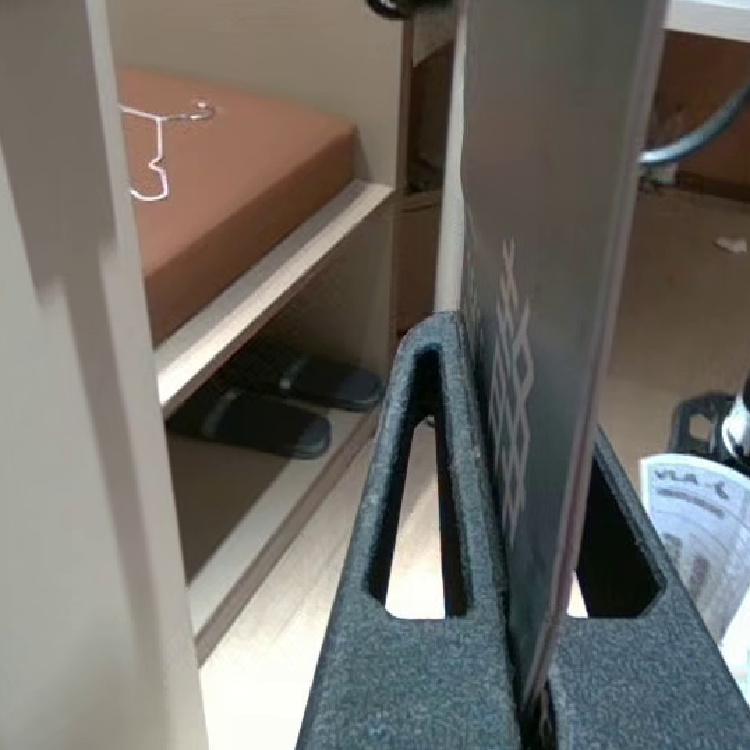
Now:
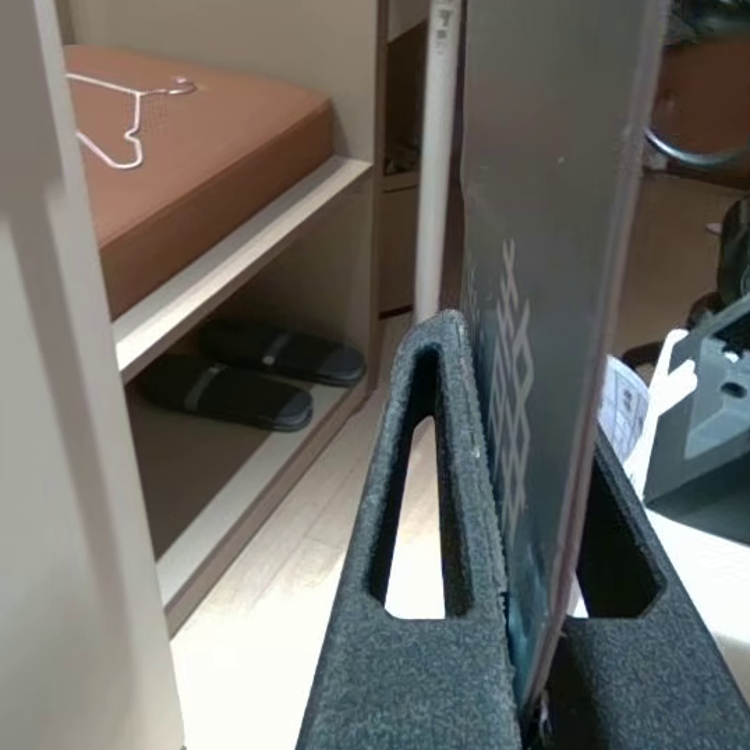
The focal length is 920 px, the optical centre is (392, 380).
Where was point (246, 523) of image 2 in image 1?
[270, 550]
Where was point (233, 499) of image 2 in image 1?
[257, 527]
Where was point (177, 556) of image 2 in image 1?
[206, 583]
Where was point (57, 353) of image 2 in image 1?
[105, 410]
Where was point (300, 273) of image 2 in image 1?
[321, 296]
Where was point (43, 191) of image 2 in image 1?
[97, 248]
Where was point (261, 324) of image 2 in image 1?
[279, 347]
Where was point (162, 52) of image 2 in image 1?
[181, 73]
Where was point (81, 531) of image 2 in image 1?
[123, 586]
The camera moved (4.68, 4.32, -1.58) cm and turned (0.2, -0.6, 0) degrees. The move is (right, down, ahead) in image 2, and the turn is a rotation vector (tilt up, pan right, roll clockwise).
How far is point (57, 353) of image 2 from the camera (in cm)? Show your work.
In image 1: (105, 410)
Lens distortion: small
Without the rotation = (105, 410) rotated by (-0.2, 0.6, 0) degrees = (116, 413)
Parallax in y = 413 − 353 = 60 px
Pixels from centre = 413 − 380 = 33 px
Depth = (focal length × move down − pixels from centre × move ahead) / parallax = (920 × 4.32 − 33 × (-1.58)) / 60 = (3974.4 − (-52.14)) / 60 = 4026.54 / 60 = 67.1 cm
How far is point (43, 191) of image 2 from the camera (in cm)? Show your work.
In image 1: (97, 248)
Lens distortion: small
Without the rotation = (97, 248) rotated by (-0.2, 0.6, 0) degrees = (108, 252)
Parallax in x = 108 − 43 = 65 px
Pixels from centre = 108 − 392 = -284 px
Depth = (focal length × move right − pixels from centre × move ahead) / parallax = (920 × 4.68 − (-284) × (-1.58)) / 65 = (4305.6 − 448.72) / 65 = 3856.88 / 65 = 59.3 cm
